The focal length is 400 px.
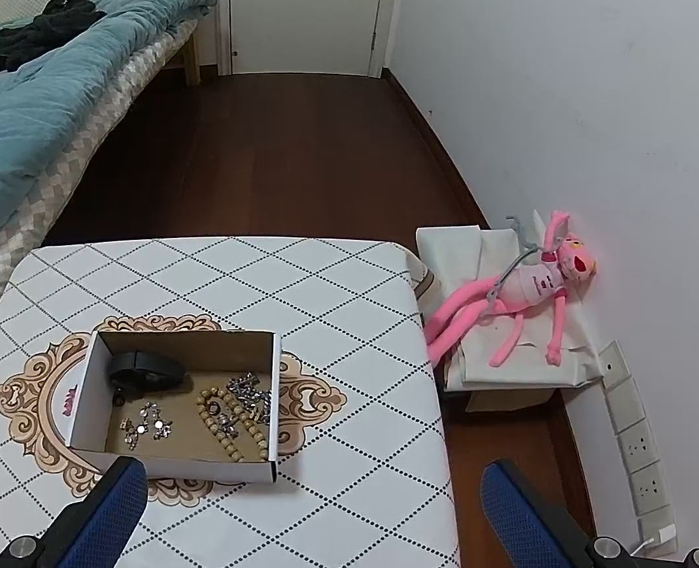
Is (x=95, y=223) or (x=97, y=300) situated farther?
(x=95, y=223)

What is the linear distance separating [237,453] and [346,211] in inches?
42.05

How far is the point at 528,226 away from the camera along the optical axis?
0.95 metres

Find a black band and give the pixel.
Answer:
(143, 367)

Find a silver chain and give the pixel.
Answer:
(251,393)

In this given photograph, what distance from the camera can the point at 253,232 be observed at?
1.20m

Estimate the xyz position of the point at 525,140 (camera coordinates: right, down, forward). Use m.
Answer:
(0.481, -0.403, 0.984)

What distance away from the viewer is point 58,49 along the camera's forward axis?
953mm

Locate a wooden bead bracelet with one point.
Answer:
[231, 425]

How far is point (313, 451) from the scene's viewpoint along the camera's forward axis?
0.36 m

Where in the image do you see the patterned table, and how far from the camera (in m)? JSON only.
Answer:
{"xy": [303, 529], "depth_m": 0.305}

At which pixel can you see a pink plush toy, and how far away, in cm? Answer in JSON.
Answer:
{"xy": [518, 300], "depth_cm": 83.4}

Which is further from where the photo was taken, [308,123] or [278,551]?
[308,123]

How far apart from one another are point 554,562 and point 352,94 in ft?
7.28

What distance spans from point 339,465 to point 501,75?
3.849ft

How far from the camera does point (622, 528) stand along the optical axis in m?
0.57

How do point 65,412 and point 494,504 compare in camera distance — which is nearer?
point 494,504

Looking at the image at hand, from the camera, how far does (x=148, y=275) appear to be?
18.40 inches

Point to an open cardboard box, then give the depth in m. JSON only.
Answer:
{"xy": [81, 399], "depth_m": 0.284}

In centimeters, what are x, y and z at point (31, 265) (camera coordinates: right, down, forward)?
(-45.8, -4.7, 45.5)

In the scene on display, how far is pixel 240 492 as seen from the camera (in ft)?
1.05

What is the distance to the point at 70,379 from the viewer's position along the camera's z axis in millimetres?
359

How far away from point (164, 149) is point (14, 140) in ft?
3.48
